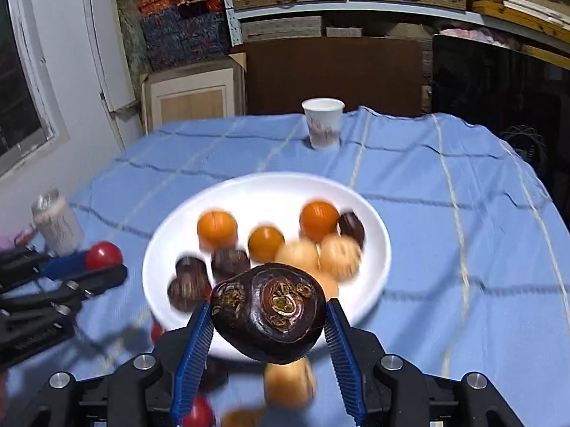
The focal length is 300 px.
(1) Scanning the photo bottom row first and moving up, which gets encountered later, the dark fruit near <269, 312> or the paper cup?
Solution: the paper cup
(2) If you spun the picture half a turn, which of the paper cup or the dark fruit near <269, 312> would sit lower in the frame?
Solution: the paper cup
(3) In a depth image where larger numbers mean farther from the camera, which would have the larger value, the paper cup or the dark fruit near <269, 312>?
Solution: the paper cup
